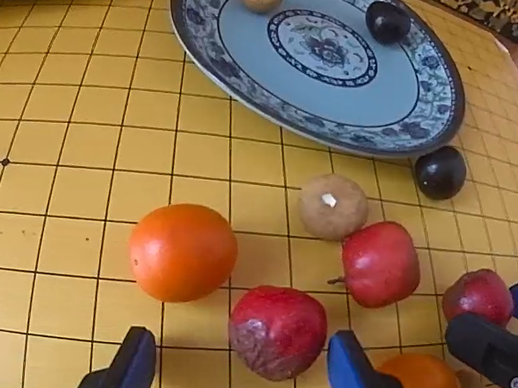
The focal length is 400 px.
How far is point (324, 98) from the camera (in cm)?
18.5
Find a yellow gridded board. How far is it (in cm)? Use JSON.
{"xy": [30, 130], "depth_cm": 14.8}
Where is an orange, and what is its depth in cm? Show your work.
Position in the image: (182, 247)
Opposite edges: (129, 252), (237, 252)
Size in the image = 237 - 129 = 108 px
Physical size ≈ 3.3 cm
Distance = focal length × physical size / size in the image = 400 × 3.3 / 108 = 12.2 cm
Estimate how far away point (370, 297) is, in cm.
13.3
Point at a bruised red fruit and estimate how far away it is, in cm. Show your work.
Position in the image: (279, 326)
Opposite edges: (233, 309), (320, 353)
Size in the image = √((320 - 233)² + (353 - 309)²) = 97 px
Physical size ≈ 3.0 cm
Distance = focal length × physical size / size in the image = 400 × 3.0 / 97 = 12.4 cm
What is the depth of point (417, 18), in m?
0.223
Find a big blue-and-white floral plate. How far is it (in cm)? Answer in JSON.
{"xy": [307, 63], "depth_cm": 19.4}
